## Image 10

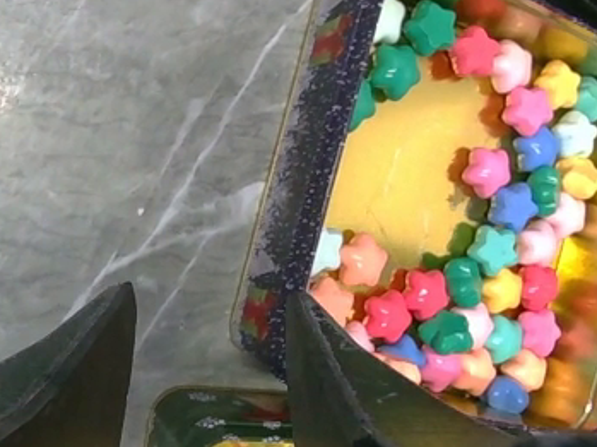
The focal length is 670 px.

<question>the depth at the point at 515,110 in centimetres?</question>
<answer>32.3 centimeters.</answer>
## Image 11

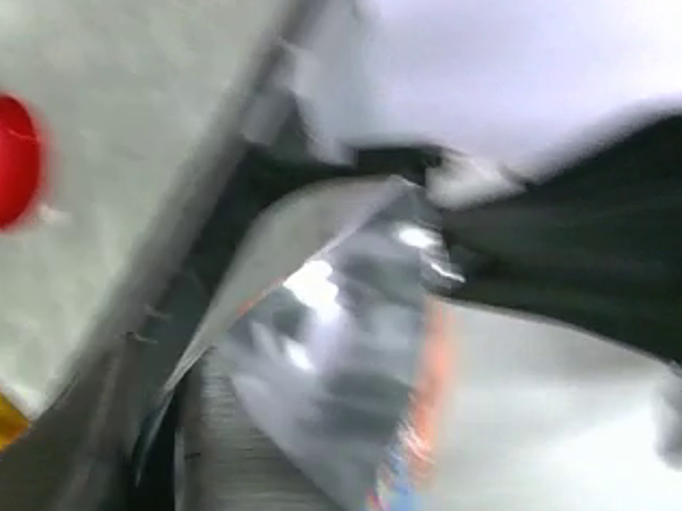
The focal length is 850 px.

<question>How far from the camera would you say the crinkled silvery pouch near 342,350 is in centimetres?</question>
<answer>17.3 centimeters.</answer>
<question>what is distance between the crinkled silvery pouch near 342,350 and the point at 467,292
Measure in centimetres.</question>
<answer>5.6 centimeters.</answer>
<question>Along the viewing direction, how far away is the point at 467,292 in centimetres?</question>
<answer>21.9 centimeters.</answer>
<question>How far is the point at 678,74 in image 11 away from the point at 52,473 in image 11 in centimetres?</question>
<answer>83.1 centimeters.</answer>
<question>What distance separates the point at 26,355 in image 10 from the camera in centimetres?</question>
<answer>9.9 centimeters.</answer>
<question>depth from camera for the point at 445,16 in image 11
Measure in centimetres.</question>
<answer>83.3 centimeters.</answer>
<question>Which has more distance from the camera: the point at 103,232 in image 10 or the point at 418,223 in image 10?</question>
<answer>The point at 418,223 in image 10.</answer>
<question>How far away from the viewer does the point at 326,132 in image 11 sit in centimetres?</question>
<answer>78.4 centimeters.</answer>
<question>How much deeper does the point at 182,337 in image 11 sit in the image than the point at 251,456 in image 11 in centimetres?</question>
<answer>45.4 centimeters.</answer>
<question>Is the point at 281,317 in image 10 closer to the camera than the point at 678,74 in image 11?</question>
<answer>Yes.</answer>
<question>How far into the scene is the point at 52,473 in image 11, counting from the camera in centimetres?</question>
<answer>8.3 centimeters.</answer>
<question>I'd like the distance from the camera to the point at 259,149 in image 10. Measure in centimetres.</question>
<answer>28.5 centimeters.</answer>
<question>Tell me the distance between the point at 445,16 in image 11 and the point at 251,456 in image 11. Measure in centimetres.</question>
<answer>78.9 centimeters.</answer>
